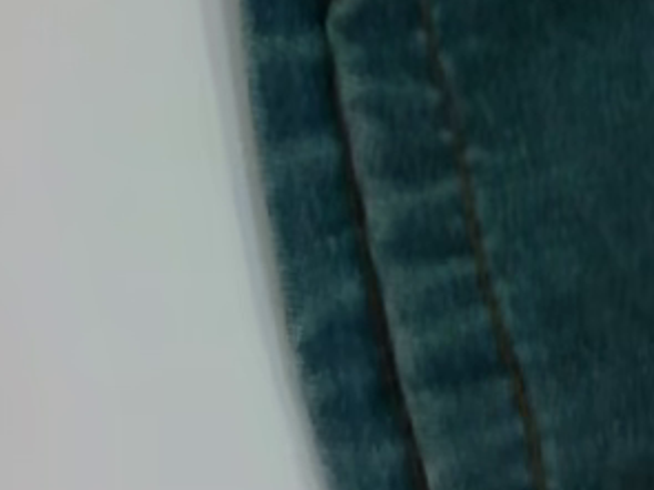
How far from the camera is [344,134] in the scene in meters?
0.189

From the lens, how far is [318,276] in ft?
0.609

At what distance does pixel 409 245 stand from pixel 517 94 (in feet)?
0.097

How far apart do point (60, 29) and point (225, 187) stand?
1.14 inches

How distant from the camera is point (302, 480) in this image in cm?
18.2

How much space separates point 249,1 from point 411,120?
2.8 cm

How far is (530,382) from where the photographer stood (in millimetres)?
193

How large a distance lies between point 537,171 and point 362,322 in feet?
0.117

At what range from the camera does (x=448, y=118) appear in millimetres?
194

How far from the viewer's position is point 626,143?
0.205 meters

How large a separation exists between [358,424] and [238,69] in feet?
0.168

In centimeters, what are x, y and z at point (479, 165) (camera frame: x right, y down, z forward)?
(2.2, -1.2, 19.4)

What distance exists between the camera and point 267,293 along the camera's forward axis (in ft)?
0.600

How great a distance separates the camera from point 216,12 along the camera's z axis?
185 millimetres

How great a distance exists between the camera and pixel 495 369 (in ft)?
0.631

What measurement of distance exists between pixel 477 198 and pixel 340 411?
37 mm

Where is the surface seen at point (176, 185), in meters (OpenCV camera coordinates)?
(-0.020, -0.008, 0.180)

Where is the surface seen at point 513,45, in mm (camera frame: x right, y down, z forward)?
(28, -30, 199)
